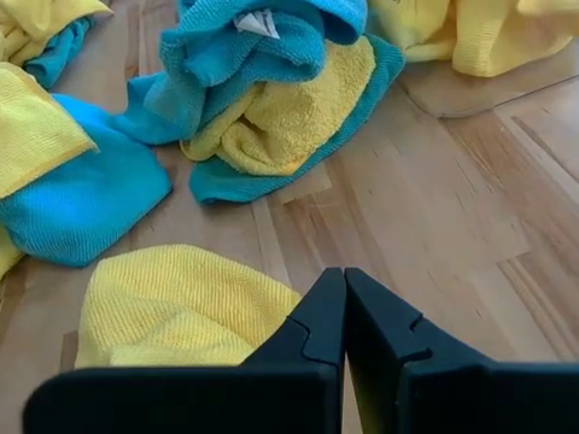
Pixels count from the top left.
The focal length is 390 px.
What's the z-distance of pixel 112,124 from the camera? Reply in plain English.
The scene depth at pixel 112,124 is 32.7 cm.
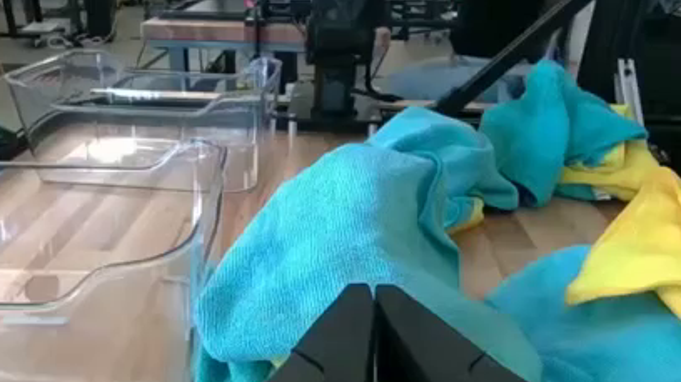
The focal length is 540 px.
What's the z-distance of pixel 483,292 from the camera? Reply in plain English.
The scene depth at pixel 483,292 is 40.5 cm.
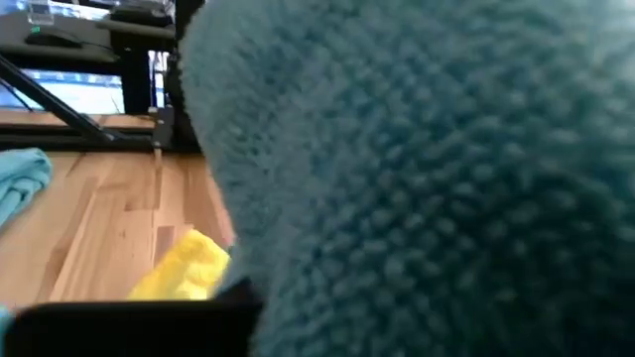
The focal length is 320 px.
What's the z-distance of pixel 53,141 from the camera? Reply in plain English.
The scene depth at pixel 53,141 is 53.0 cm.
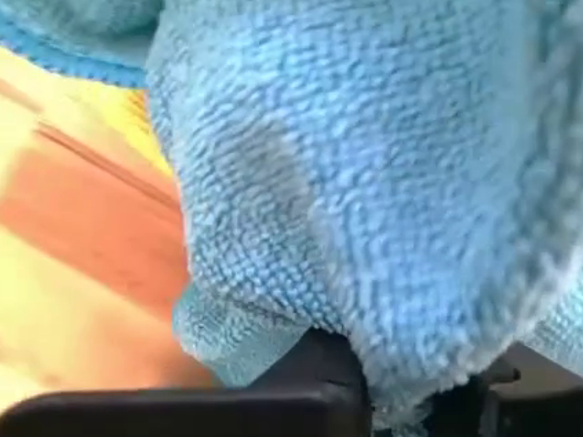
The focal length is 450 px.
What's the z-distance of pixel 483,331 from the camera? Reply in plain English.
The scene depth at pixel 483,331 is 6.2 cm.
